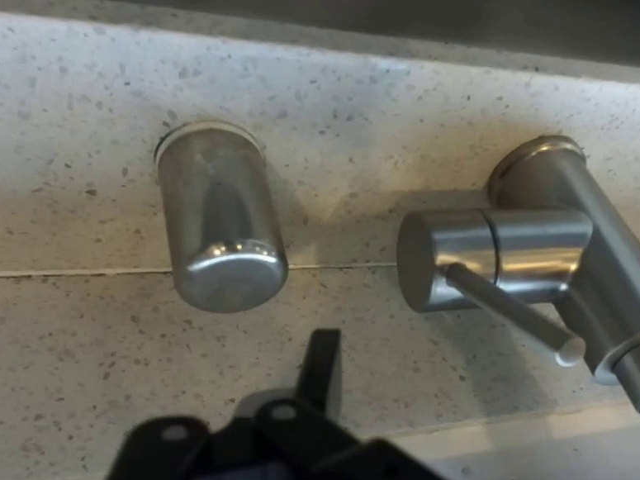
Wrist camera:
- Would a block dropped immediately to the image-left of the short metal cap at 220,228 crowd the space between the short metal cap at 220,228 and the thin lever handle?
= no
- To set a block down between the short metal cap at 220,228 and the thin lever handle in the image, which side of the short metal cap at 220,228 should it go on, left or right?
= right
